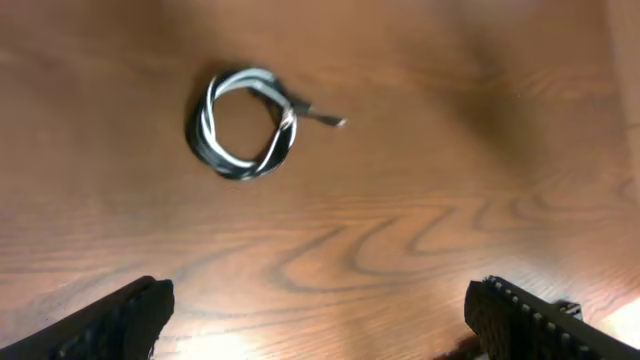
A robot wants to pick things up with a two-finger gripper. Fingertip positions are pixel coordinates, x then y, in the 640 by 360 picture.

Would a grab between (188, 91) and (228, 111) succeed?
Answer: Yes

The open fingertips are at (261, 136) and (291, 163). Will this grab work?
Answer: Yes

